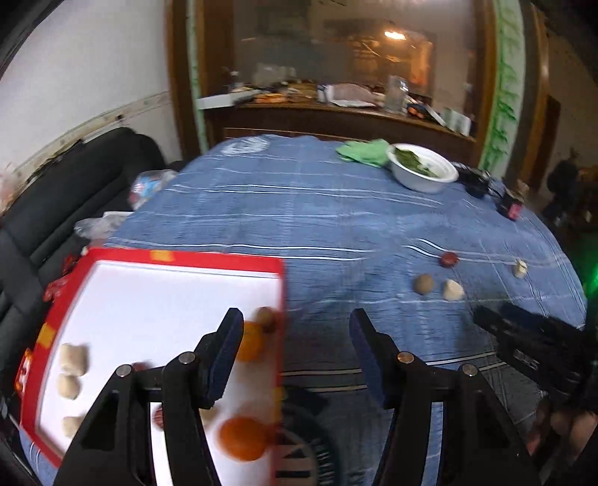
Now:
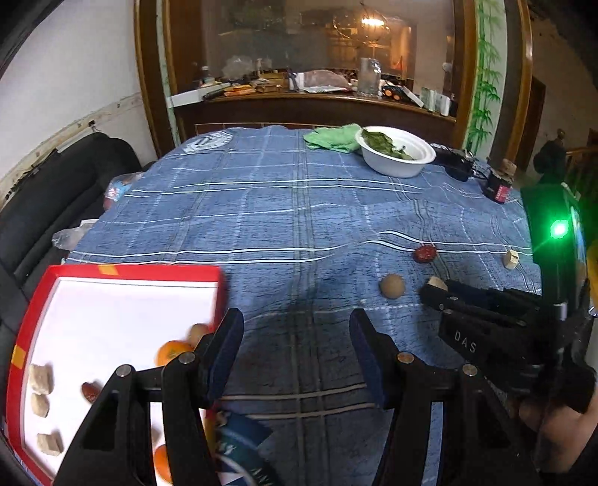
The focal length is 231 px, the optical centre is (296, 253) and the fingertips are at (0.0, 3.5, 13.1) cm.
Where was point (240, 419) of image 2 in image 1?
[300, 392]
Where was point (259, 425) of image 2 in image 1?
[318, 397]
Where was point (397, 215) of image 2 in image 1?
[425, 226]
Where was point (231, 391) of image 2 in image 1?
[292, 367]
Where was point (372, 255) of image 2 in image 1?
[407, 258]
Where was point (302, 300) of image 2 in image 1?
[350, 291]
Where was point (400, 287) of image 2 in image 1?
[429, 285]
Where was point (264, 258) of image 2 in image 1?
[315, 255]
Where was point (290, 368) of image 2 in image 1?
[343, 348]
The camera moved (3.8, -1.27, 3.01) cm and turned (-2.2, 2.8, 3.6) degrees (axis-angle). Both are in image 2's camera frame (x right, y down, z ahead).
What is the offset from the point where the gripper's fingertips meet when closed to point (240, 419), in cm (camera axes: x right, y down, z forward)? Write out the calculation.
Match in image 1: (300, 392)
Lens distortion: too large to triangulate
Depth ≈ 11.7 cm
Right of the camera ≈ -3.6 cm
Down from the camera ≈ 10.7 cm
Offset = (right, down, depth) - fingertips = (-3.6, 10.7, 11.7) - (0.0, 3.5, 13.1) = (-3.6, 7.2, -1.4) cm
Between the fingers? no
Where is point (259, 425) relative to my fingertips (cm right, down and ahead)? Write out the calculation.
Match in image 1: (318, 397)
Lens distortion: too large to triangulate
Depth ≈ 11.5 cm
Right of the camera ≈ -2.3 cm
Down from the camera ≈ 10.9 cm
Offset = (right, down, depth) - fingertips = (-2.3, 10.9, 11.5) - (0.0, 3.5, 13.1) = (-2.3, 7.4, -1.6) cm
Between the fingers? no
